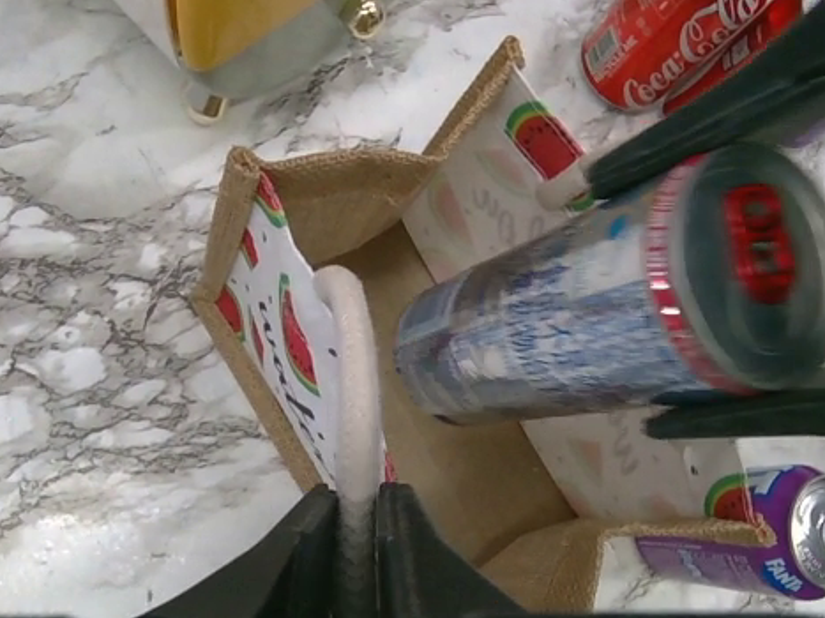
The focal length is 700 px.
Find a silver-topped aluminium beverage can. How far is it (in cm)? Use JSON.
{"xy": [696, 288], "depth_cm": 13.1}
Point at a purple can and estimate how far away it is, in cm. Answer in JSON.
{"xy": [818, 516], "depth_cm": 31.8}
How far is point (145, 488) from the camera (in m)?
0.34
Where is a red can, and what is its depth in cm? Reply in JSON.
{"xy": [665, 27], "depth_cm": 39.0}
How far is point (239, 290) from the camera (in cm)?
30.2
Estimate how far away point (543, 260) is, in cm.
16.8
